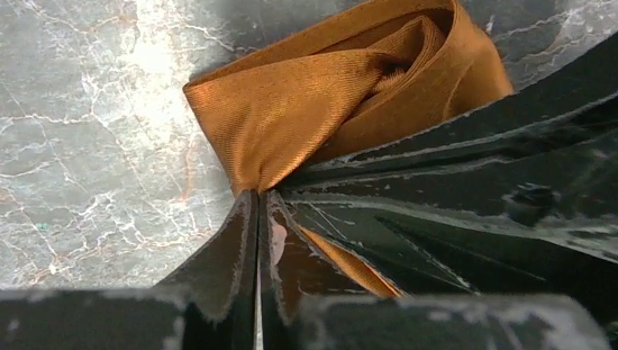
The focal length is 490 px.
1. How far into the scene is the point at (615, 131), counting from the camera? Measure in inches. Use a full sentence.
From where the picture was taken, the point at (615, 131) is about 3.4 inches away.
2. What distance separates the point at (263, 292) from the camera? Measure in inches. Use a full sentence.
The z-distance from the camera to the point at (263, 292) is 3.1 inches.
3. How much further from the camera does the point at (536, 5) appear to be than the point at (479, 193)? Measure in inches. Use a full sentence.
Measured from the camera, the point at (536, 5) sits behind the point at (479, 193) by 2.1 inches.
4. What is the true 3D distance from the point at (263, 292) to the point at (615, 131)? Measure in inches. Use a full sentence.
distance from the point at (263, 292) to the point at (615, 131) is roughly 2.6 inches
